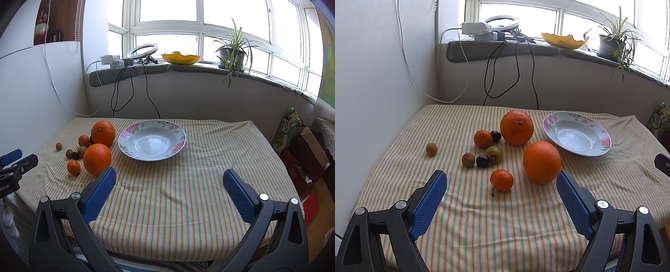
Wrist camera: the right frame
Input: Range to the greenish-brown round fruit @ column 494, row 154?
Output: It's 292 millimetres away.
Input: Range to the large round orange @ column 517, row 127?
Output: It's 317 millimetres away.
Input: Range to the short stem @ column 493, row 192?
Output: It's 248 millimetres away.
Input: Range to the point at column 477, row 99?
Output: It's 621 millimetres away.
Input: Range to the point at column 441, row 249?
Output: It's 160 millimetres away.
